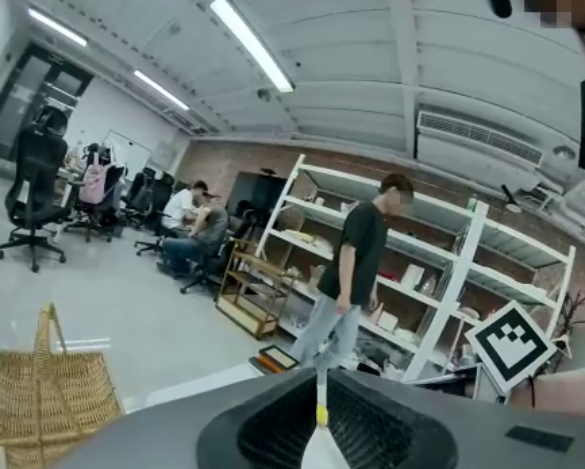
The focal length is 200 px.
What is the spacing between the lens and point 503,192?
1.629 metres

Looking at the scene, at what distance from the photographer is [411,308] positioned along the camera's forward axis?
6.232 feet

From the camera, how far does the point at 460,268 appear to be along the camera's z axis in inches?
50.78

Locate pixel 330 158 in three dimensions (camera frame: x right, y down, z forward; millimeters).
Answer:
(540, -1143, 2986)

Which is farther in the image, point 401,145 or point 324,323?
point 401,145

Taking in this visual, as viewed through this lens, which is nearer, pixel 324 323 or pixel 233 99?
pixel 324 323

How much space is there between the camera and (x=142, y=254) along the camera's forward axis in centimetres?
252.7

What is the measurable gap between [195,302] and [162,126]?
4843mm

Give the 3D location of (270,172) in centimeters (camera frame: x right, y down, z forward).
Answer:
(-31.1, -87.9, 290.0)

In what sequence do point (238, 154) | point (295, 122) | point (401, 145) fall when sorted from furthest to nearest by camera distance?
point (238, 154) > point (295, 122) > point (401, 145)

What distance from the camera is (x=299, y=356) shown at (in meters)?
1.168

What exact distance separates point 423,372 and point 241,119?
513.3cm

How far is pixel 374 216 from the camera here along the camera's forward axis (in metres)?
1.133

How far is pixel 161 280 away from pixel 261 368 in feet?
6.360

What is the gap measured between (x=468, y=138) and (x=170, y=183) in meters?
3.738

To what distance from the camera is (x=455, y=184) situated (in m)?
2.015

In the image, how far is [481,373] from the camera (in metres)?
0.103
